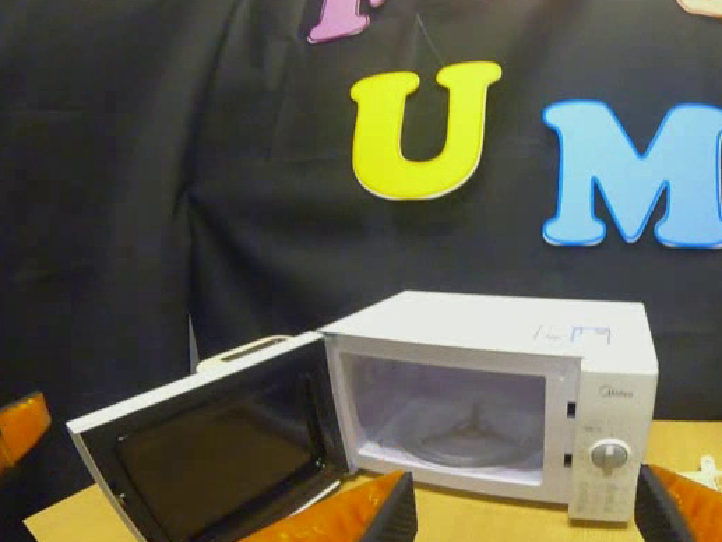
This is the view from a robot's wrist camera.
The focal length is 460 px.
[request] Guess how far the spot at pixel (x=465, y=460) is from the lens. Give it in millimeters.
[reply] ~509 mm
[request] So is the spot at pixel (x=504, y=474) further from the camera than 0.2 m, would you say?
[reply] Yes
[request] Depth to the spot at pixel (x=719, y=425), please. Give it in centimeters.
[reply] ~52.5 cm
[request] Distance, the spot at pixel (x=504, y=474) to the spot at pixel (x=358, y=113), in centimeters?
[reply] ~81.9 cm
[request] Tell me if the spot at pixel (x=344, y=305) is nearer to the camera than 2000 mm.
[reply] Yes
